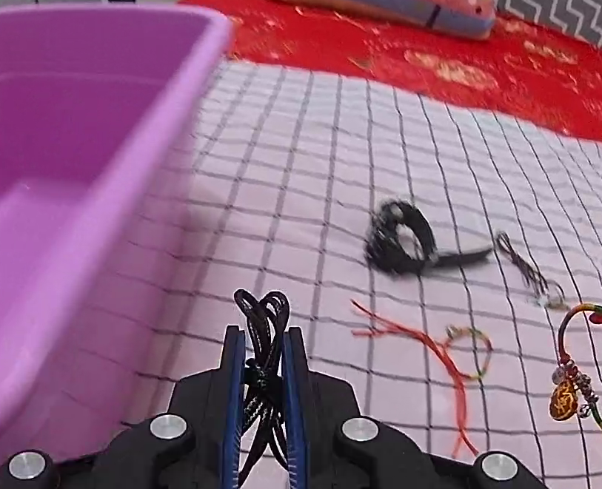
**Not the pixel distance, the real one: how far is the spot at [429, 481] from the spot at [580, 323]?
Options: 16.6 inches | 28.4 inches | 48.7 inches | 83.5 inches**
16.6 inches

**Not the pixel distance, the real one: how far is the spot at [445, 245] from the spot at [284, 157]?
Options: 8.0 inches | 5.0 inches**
8.0 inches

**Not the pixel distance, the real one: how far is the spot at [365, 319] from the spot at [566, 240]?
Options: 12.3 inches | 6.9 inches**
12.3 inches

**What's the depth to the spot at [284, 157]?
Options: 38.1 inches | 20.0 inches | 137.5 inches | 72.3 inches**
20.0 inches

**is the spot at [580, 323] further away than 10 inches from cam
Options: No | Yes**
Yes

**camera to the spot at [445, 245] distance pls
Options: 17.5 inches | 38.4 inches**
17.5 inches

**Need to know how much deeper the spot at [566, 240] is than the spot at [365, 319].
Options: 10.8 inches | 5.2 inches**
5.2 inches

